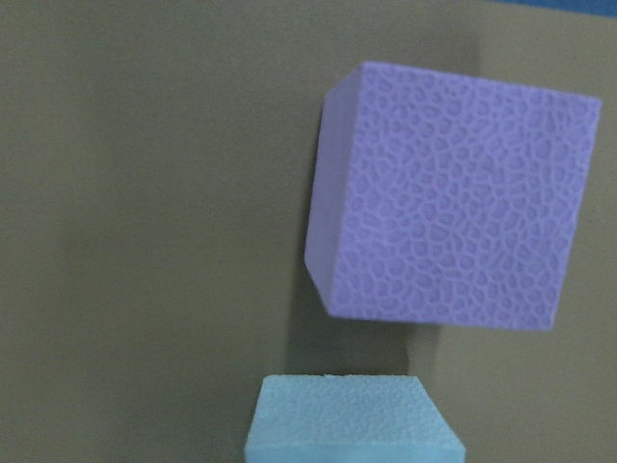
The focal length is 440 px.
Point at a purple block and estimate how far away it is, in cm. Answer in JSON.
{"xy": [450, 176], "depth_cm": 10.6}
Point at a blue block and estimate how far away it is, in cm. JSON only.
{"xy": [311, 419], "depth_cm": 13.2}
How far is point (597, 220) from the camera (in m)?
0.181
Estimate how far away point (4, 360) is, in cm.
16.2
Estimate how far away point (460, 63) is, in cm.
16.2
